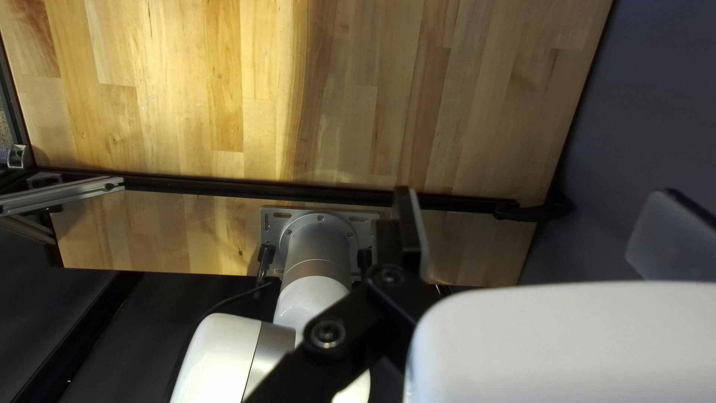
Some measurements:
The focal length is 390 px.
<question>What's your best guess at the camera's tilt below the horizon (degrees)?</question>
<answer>65</answer>
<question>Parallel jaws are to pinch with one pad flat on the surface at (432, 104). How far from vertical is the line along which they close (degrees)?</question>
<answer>0</answer>
